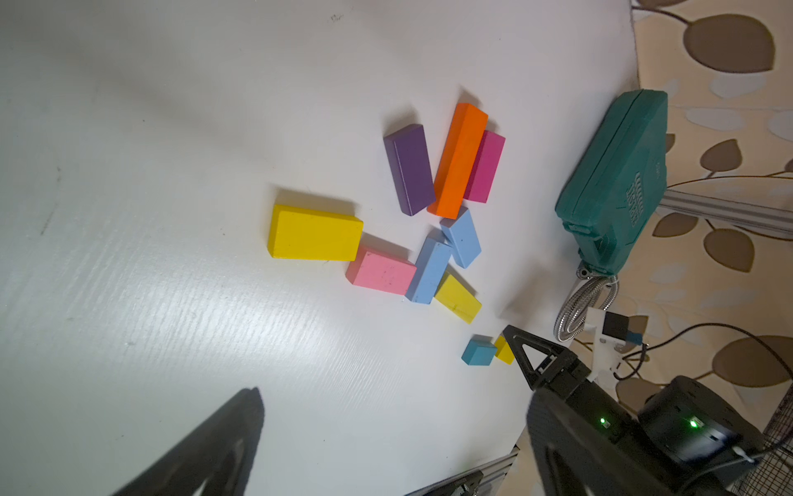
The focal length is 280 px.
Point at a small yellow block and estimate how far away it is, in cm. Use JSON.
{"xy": [309, 234], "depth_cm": 18.2}
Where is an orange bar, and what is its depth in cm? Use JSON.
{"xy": [469, 121], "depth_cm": 22.9}
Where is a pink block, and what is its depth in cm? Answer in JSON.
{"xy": [483, 172], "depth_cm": 26.0}
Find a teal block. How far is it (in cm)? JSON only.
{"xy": [480, 350], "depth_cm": 38.0}
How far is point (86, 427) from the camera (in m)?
0.160
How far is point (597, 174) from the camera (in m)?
0.360
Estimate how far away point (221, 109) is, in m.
0.145
